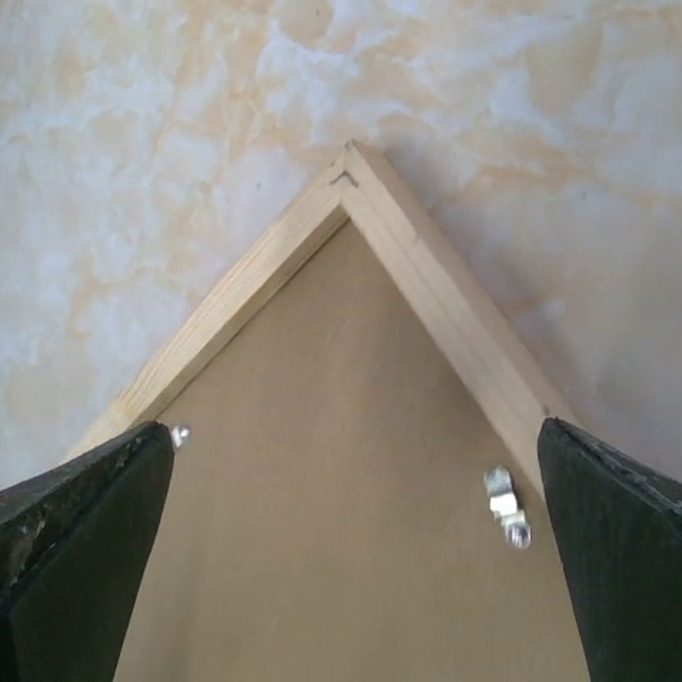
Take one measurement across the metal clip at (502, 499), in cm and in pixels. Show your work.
Actual size: about 2.5 cm
Edge pixels: (491, 469), (521, 548)
Apparent size = sqrt((521 - 491)^2 + (548 - 469)^2) = 85 px
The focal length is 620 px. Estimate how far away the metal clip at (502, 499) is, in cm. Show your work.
Distance from the camera = focal length * actual size / apparent size = 620 * 2.5 / 85 = 18.2 cm
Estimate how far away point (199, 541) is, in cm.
25.3
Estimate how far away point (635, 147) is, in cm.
16.6
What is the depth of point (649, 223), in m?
0.165
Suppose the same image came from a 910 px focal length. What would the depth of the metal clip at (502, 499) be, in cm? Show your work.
Distance from the camera = focal length * actual size / apparent size = 910 * 2.5 / 85 = 26.8 cm
